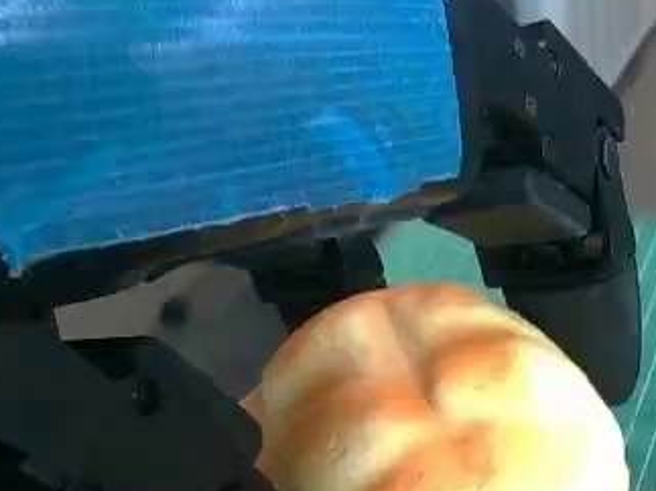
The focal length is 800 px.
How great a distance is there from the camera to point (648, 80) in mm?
1678

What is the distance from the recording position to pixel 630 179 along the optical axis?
55.91 inches

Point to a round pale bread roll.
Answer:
(453, 487)

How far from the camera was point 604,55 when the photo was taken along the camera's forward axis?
1.592 m

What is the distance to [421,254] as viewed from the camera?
0.403 m

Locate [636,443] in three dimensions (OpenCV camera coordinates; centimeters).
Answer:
(11.4, 7.3, 27.6)

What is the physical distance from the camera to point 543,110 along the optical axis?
126 millimetres

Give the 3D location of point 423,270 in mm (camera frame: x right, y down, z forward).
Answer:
(47, 13, 391)

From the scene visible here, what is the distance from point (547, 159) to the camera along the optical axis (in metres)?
0.126

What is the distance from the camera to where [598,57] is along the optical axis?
1.579 m

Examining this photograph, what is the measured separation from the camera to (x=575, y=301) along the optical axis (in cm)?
14.9
